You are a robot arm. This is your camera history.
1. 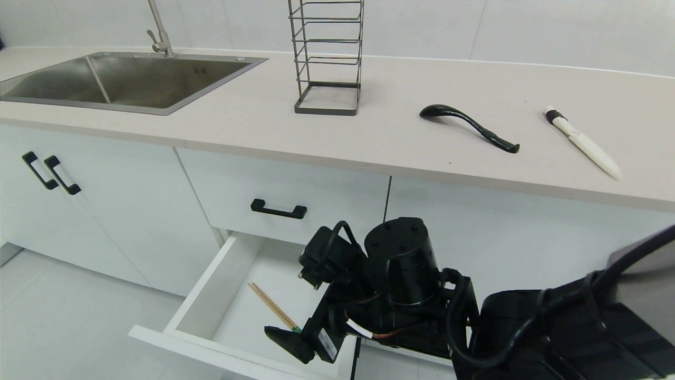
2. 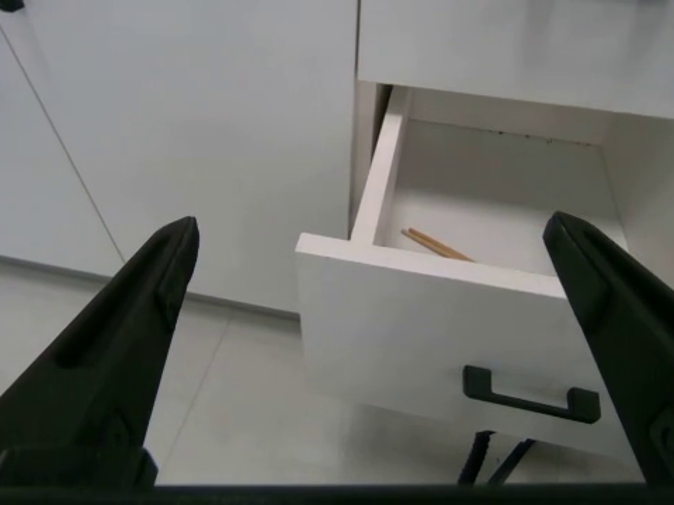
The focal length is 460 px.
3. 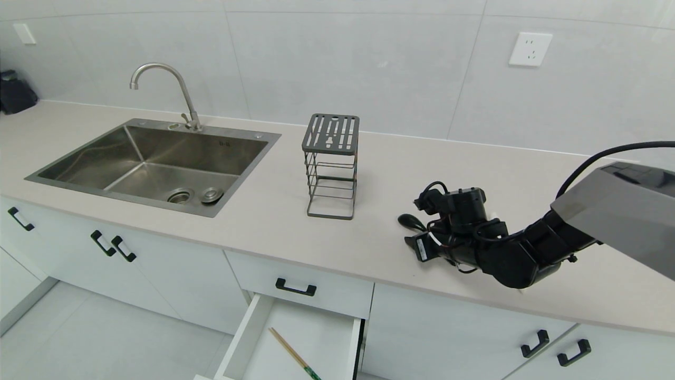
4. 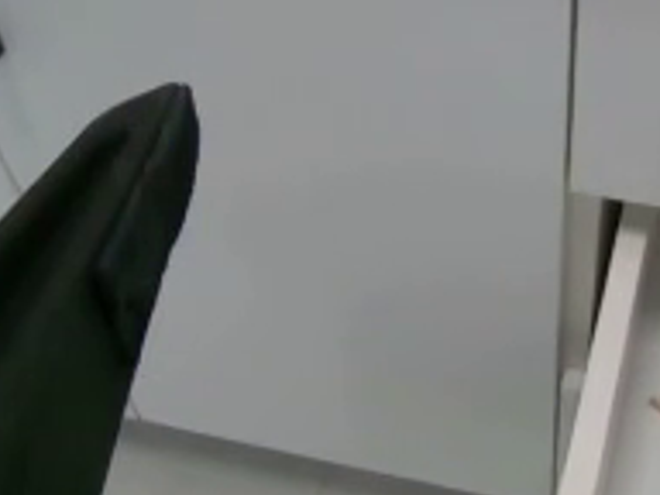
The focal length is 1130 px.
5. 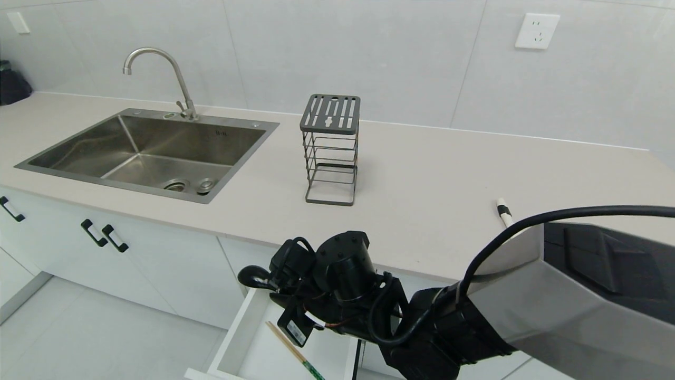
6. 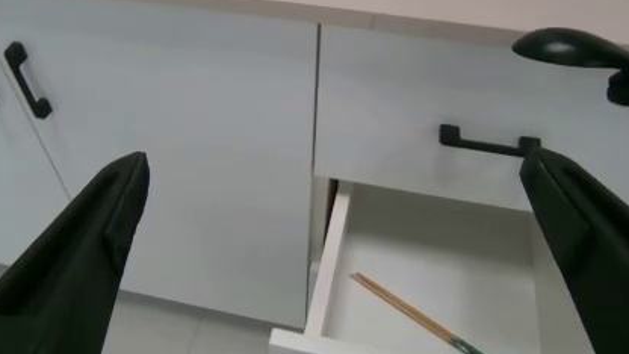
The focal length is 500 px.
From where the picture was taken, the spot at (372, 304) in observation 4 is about 801 millimetres away.
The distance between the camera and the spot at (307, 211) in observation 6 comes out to 674 millimetres.
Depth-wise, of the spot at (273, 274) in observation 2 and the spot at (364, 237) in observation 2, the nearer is the spot at (364, 237) in observation 2.
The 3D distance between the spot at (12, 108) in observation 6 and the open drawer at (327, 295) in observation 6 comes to 481 millimetres.
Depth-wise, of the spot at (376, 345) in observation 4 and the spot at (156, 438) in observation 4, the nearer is the spot at (376, 345) in observation 4.
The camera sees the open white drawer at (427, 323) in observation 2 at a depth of 333 millimetres.
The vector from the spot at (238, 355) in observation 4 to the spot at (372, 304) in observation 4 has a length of 164 millimetres.
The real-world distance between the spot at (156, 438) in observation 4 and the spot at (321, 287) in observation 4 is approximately 444 millimetres.
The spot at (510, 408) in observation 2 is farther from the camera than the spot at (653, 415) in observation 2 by 314 millimetres.
